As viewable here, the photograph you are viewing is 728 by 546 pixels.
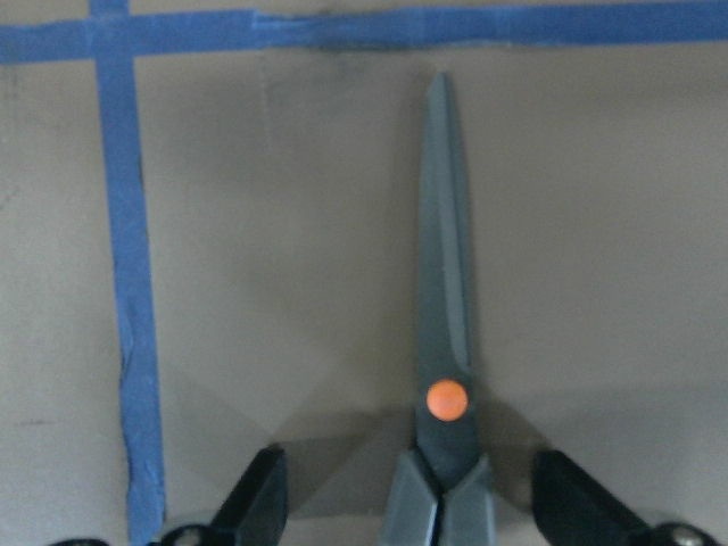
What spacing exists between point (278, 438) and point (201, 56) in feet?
0.336

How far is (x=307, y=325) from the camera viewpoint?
0.459ft

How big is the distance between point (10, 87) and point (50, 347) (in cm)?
6.9

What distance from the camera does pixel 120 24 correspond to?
0.440ft

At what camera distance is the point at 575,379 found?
0.139 metres

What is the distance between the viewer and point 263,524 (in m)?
0.118

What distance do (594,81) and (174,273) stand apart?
11.9 cm

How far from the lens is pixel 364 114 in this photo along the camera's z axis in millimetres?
134

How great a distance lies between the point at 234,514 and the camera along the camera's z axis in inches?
4.23

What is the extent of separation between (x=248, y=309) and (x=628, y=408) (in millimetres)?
104

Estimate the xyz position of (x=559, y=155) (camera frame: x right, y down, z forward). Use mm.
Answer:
(48, -30, 134)

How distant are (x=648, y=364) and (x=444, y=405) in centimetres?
5.6

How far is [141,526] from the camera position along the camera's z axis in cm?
14.6

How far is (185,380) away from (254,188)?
0.181 feet

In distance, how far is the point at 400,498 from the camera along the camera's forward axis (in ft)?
0.446

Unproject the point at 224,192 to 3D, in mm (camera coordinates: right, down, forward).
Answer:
(-38, -21, 137)

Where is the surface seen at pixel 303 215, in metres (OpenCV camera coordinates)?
(-0.017, -0.015, 0.137)

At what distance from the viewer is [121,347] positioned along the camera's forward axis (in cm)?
14.2
